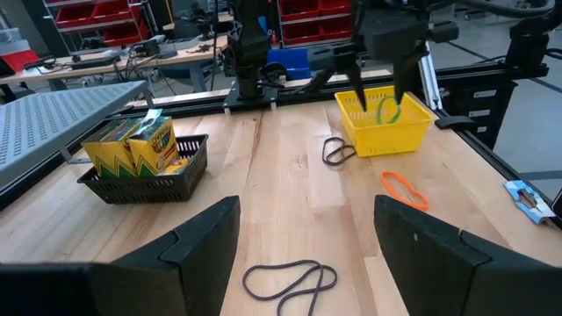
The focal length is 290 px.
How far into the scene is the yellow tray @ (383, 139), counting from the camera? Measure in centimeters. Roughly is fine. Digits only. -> 40
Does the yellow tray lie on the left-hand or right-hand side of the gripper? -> right
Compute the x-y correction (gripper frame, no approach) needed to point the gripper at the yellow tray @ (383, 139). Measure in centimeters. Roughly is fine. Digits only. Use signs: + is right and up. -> [13, -5]
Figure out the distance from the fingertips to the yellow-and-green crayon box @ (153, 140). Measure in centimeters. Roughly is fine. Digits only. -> 31
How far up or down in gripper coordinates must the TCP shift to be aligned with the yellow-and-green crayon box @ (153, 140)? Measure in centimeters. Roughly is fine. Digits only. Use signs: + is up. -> -4
